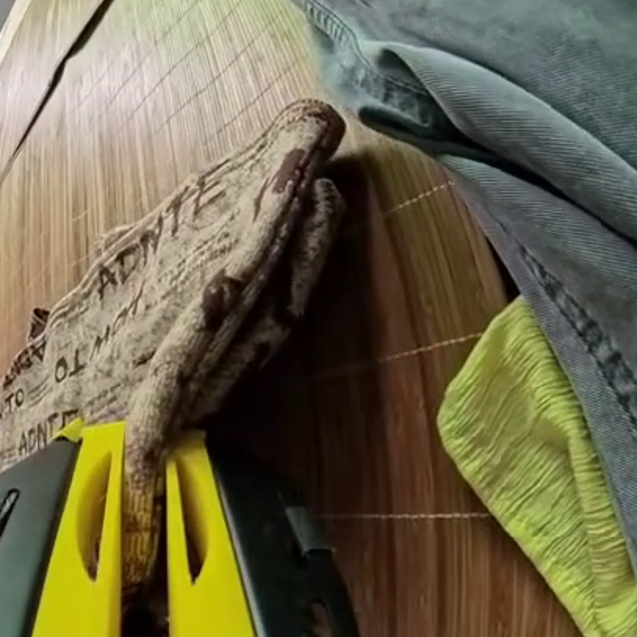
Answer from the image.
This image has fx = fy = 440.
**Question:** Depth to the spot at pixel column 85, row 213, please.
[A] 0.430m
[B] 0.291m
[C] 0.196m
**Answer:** [A]

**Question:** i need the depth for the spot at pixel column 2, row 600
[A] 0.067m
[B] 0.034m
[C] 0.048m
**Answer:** [C]

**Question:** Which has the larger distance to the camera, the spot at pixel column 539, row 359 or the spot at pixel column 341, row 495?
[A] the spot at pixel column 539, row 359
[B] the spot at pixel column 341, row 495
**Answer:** [B]

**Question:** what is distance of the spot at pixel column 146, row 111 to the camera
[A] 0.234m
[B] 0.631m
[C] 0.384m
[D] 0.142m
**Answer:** [C]

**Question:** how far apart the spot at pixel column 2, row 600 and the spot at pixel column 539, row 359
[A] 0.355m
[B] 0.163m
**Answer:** [B]

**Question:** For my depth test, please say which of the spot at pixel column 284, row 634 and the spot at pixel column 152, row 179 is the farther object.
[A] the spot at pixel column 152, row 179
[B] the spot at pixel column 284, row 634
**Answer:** [A]

